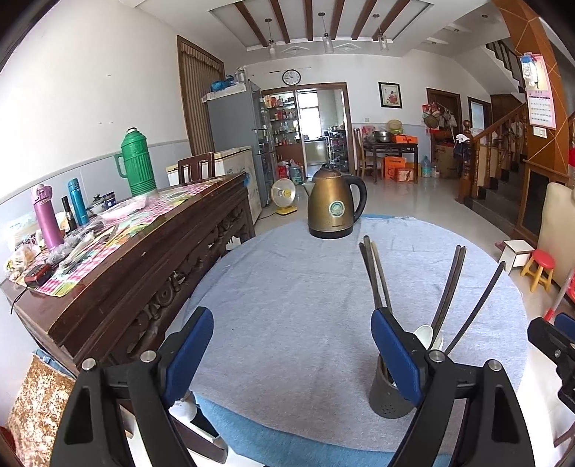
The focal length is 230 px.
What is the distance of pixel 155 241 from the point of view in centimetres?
43.4

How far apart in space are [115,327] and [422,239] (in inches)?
32.78

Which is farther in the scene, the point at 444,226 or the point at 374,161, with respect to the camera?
the point at 374,161

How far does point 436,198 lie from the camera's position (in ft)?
9.381

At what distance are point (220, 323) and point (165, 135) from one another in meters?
2.152

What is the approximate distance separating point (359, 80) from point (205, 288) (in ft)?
16.176

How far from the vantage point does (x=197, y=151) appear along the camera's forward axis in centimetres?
251.4

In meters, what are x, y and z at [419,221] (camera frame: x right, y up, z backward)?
(0.507, 0.053, -0.777)

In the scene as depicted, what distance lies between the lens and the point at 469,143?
7.038ft

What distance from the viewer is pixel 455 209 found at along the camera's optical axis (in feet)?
7.893

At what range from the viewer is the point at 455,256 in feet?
0.714

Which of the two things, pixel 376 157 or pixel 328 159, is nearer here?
pixel 376 157

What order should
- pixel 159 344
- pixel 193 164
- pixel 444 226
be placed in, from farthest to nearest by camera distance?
pixel 444 226
pixel 193 164
pixel 159 344

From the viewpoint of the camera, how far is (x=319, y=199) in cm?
71.3

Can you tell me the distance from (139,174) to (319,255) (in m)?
0.825

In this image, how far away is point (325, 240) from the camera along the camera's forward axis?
2.404ft

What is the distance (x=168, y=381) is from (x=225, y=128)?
3.229 m

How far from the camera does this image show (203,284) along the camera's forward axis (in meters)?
0.588

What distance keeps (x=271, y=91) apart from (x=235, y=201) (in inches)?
167.71

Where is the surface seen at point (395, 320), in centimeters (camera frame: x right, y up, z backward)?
(5.2, -4.1, -9.5)

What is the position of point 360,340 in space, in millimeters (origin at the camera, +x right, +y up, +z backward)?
(129, -189, -357)

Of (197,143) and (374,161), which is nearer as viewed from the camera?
(197,143)

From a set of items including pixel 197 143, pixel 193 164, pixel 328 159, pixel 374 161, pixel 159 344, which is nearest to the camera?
pixel 159 344
